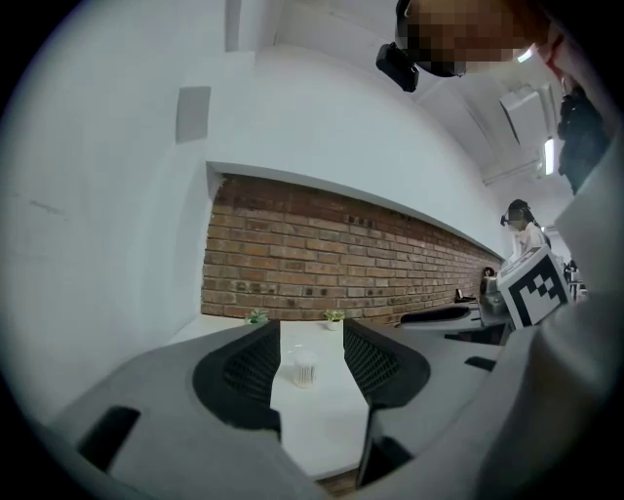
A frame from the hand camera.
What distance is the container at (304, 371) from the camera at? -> 10.2 inches.
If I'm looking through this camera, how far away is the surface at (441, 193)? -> 35.8 inches.
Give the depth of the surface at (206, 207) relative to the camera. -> 22.5 inches.
